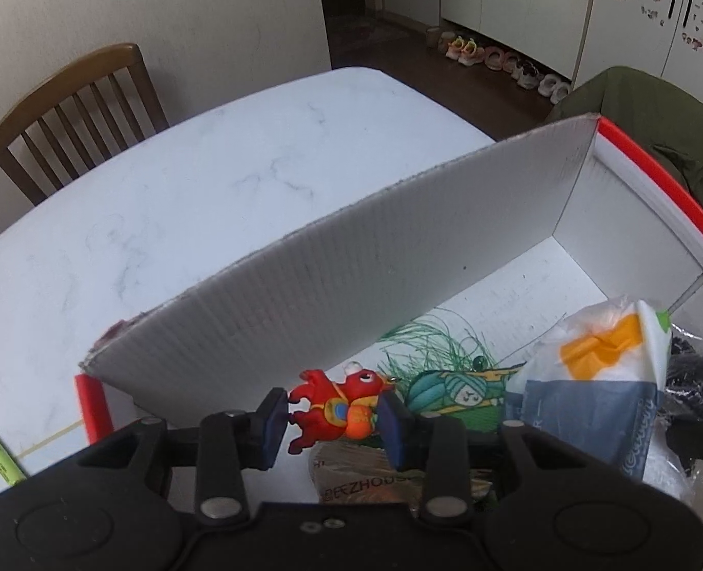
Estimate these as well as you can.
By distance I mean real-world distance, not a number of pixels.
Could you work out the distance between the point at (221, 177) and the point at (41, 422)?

25.8 centimetres

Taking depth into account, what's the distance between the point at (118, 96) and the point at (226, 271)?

94.2 centimetres

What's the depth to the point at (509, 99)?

169.0 centimetres

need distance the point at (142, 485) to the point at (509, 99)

210.0 centimetres

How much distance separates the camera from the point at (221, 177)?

32.0 centimetres

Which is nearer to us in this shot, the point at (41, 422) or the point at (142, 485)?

the point at (142, 485)

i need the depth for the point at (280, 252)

13.1 centimetres

